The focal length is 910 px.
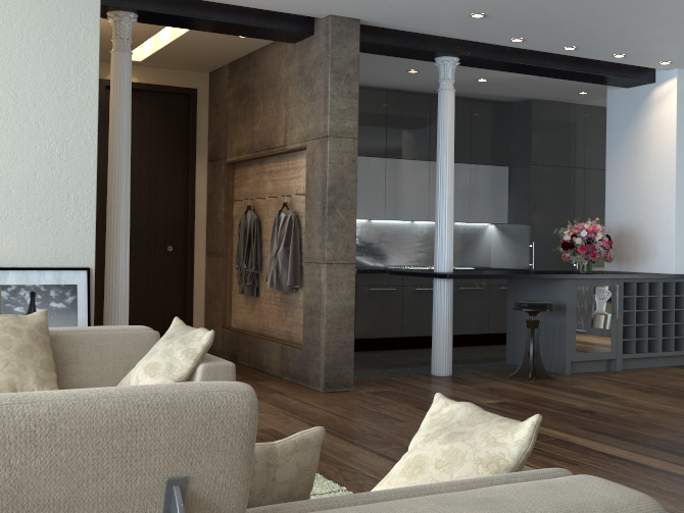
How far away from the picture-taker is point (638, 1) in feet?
21.4

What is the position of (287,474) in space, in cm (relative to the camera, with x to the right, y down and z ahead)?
(-11, 43, 178)

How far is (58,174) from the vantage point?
6.23 metres

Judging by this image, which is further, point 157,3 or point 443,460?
point 157,3

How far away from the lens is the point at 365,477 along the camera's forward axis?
4610mm

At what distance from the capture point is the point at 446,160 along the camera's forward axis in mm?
8172

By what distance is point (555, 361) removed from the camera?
8489mm

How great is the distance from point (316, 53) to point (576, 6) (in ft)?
6.81

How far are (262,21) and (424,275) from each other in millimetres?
2595

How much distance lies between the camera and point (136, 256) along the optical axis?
375 inches

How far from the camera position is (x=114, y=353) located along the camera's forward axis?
4813mm

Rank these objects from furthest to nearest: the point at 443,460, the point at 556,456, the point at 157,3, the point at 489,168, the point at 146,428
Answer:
the point at 489,168 → the point at 157,3 → the point at 556,456 → the point at 443,460 → the point at 146,428

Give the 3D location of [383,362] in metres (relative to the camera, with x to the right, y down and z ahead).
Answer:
(0.42, 1.06, 9.07)

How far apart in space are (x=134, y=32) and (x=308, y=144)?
1.91 m

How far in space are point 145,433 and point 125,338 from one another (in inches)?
139

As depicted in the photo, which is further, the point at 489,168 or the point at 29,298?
the point at 489,168

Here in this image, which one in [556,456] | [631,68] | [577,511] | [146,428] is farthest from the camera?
[631,68]

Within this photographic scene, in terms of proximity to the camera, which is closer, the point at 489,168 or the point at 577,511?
the point at 577,511

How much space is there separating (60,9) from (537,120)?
6411 millimetres

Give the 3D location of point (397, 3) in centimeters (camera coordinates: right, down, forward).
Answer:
(42, -190, 675)

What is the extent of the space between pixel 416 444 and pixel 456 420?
0.42ft

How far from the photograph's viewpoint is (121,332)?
491 cm

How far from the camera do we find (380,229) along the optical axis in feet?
35.7
